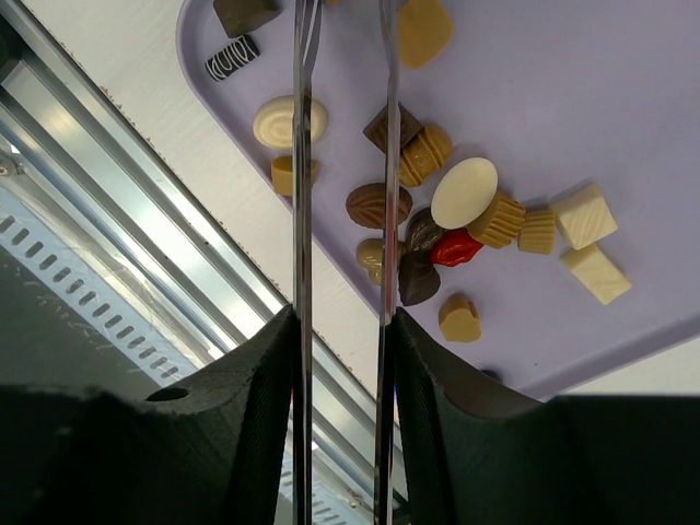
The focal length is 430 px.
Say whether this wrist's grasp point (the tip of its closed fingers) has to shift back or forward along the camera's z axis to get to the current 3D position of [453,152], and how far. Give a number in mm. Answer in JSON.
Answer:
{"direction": "forward", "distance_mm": 73}

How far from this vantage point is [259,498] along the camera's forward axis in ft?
0.279

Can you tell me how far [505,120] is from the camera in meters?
0.215

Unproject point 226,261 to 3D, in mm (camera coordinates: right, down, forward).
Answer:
(-79, 0, 271)

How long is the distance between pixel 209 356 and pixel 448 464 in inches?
10.70

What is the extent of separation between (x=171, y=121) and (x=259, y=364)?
18.9 centimetres

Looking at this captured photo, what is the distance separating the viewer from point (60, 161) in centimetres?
24.8

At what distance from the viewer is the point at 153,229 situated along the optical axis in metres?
0.264

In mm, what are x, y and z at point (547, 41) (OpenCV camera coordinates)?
(91, -103, 197)

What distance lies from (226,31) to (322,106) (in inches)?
2.17

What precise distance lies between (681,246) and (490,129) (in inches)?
5.10

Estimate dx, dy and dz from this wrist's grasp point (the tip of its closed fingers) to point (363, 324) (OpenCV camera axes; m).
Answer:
(0.011, 0.023, 0.134)

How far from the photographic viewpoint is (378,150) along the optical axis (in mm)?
227

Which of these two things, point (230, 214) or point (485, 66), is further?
point (230, 214)

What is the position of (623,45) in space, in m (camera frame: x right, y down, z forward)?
(0.126, -0.100, 0.196)

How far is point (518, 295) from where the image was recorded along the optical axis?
26.0 cm

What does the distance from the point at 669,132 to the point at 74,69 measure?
0.308 metres

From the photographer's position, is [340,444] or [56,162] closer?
[56,162]

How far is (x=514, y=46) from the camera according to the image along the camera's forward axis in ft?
0.654

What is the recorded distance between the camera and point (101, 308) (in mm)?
293

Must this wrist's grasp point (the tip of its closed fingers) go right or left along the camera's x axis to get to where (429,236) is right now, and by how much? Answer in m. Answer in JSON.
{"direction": "right", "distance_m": 0.045}

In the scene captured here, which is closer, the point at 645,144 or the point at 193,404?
the point at 193,404

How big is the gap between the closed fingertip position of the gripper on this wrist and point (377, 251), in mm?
101

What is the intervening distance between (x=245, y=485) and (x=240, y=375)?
0.021 m

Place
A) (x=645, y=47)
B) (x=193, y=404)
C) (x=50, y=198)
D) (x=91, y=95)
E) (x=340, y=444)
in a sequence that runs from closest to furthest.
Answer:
(x=193, y=404) → (x=645, y=47) → (x=91, y=95) → (x=50, y=198) → (x=340, y=444)

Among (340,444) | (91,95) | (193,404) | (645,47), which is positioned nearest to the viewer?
(193,404)

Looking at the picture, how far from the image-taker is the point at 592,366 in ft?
0.900
